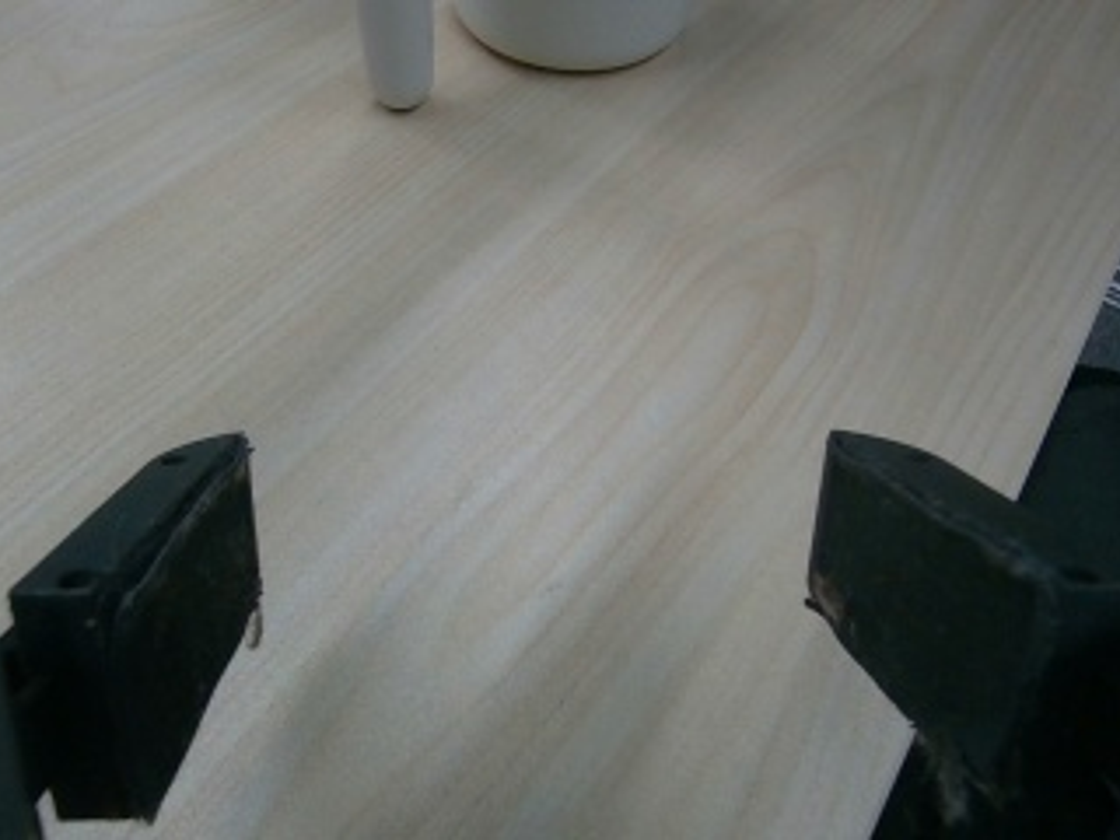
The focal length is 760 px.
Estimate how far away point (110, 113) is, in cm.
20.0
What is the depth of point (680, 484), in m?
0.143
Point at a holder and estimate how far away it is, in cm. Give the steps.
Pixel: (400, 50)
Opposite edges: (365, 56), (432, 56)
Span in the image = 432 − 365 = 67 px
Physical span ≈ 1.6 cm
Depth = focal length × physical span ÷ span in the image = 760 × 1.6 ÷ 67 = 18.1 cm
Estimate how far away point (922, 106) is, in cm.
20.9
